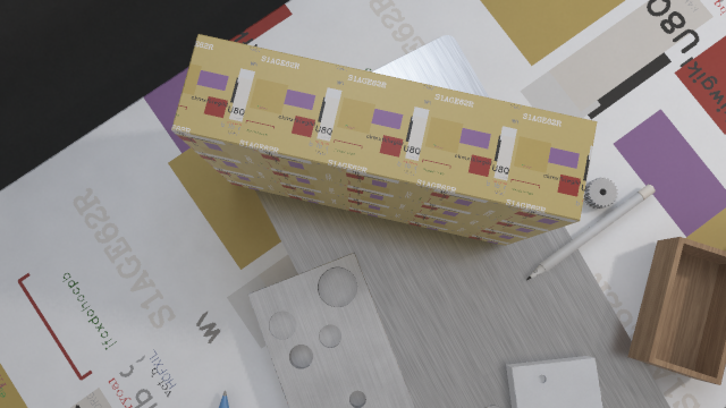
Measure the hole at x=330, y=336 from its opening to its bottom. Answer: 0.007 m
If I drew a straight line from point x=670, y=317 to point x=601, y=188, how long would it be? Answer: 0.120 m
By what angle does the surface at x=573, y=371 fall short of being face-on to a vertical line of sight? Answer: 0 deg
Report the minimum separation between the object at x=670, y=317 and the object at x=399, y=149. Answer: 0.122 m
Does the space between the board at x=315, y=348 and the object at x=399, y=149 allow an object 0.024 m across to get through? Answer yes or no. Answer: yes
